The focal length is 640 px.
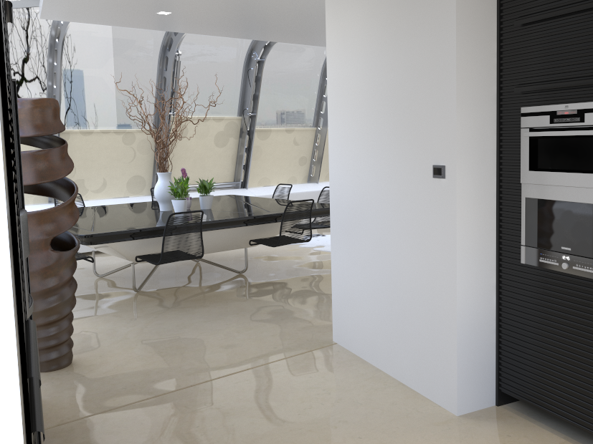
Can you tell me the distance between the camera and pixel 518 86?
10.5ft

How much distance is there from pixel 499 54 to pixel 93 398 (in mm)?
3062

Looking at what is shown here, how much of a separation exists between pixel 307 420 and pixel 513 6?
244cm

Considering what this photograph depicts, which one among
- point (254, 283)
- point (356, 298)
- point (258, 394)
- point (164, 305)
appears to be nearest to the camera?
point (258, 394)

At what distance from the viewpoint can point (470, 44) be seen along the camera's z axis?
10.6ft

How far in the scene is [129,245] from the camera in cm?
607

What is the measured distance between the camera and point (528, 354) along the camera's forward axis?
3.30 m

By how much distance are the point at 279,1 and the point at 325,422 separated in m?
4.38

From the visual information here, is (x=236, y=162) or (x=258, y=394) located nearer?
(x=258, y=394)

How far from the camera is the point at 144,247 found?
20.4 feet

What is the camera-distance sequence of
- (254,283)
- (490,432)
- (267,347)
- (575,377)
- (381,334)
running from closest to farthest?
1. (575,377)
2. (490,432)
3. (381,334)
4. (267,347)
5. (254,283)

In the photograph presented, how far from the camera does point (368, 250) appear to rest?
13.8 ft

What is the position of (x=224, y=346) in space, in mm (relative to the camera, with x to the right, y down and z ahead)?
(-531, 924, 4785)

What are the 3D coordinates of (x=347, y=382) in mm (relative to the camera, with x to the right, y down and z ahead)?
(320, 1001, 3997)

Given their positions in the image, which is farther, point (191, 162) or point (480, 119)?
point (191, 162)

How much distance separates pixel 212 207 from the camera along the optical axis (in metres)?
7.45

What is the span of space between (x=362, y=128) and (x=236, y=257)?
4.57 metres

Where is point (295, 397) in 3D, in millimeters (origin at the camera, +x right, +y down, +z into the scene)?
(-7, 1036, 3797)

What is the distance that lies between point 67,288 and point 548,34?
11.1 ft

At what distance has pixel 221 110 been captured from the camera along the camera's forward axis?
1017 centimetres

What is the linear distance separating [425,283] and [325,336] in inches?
59.3

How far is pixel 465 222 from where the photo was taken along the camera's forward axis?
3.34m

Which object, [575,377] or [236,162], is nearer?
[575,377]
